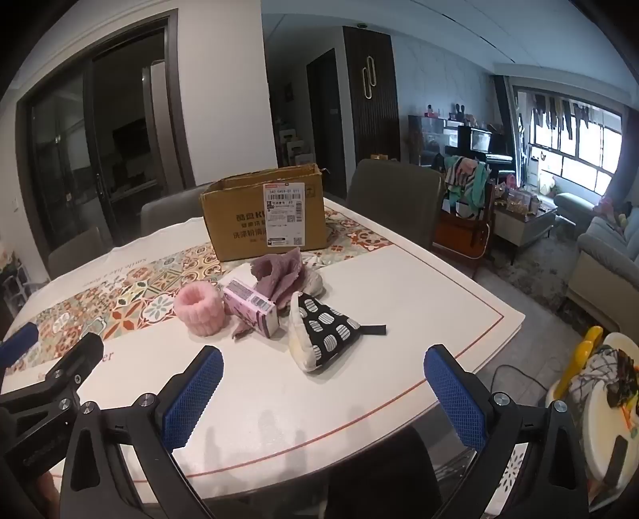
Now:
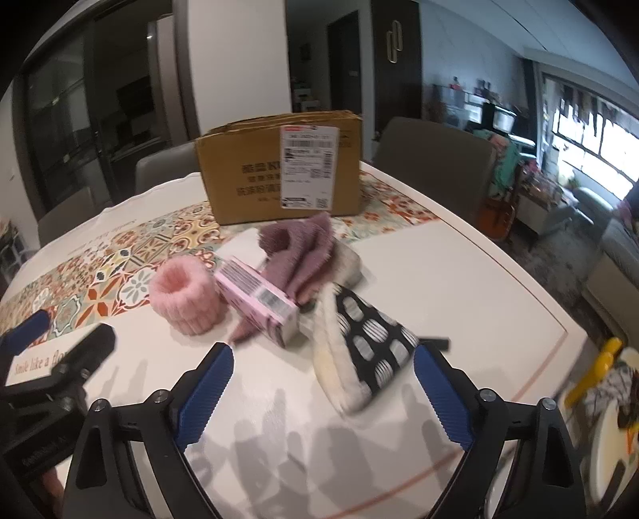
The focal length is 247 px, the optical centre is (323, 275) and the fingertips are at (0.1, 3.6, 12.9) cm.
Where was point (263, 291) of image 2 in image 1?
[254, 297]
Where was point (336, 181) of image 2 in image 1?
[306, 223]
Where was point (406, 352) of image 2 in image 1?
[349, 333]
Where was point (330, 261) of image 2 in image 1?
[300, 280]
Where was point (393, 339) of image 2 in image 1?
[340, 324]
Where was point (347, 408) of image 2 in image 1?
[307, 365]
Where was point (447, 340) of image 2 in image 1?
[385, 326]
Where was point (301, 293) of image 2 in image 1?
[280, 301]
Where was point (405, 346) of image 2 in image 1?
[348, 329]
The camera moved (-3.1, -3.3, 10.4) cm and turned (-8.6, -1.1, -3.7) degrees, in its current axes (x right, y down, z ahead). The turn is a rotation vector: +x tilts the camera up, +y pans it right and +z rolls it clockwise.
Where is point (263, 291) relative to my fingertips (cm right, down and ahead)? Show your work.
Match in image 1: (254, 297)
Lens distortion: small
Without the rotation = (254, 297) rotated by (8.6, 1.1, 3.7) degrees = (259, 256)
Shift in y = 256 - 291 = -35 px
Pixels from centre = 256 - 275 = -19 px
Depth = (focal length * move down - pixels from centre * move ahead) / shift = (247 * (-3.3) - (-19) * 10.4) / (-35) = (-815.1 - (-197.6)) / (-35) = -617.5 / (-35) = 17.6 cm
Right of the camera = (x - centre x) * depth / focal length = (263 - 323) * 17.6 / 247 = -4.3 cm
Down from the camera = (y - centre y) * depth / focal length = (291 - 275) * 17.6 / 247 = 1.1 cm
From the fingertips = (right, down, depth) - fingertips = (-4.3, 1.1, 17.6) - (0.1, 3.6, 12.9) = (-4.4, -2.5, 4.7) cm
Is that point where the fingertips would close? no
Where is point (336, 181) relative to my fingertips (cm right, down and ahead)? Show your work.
Match in image 1: (306, 223)
Lens distortion: small
Without the rotation = (306, 223) rotated by (8.6, 1.1, 3.7) degrees = (315, 182)
Shift in x = 315 - 336 = -21 px
Pixels from centre = 315 - 323 = -8 px
Depth = (focal length * move right - pixels from centre * move ahead) / shift = (247 * (-3.1) - (-8) * 10.4) / (-21) = (-765.7 - (-83.2)) / (-21) = -682.5 / (-21) = 32.5 cm
Right of the camera ~ 1.9 cm
Down from the camera ~ -13.1 cm
From the fingertips = (right, down, depth) - fingertips = (1.9, -13.1, 32.5) - (0.1, 3.6, 12.9) = (1.8, -16.7, 19.6) cm
Is that point where the fingertips would close? no
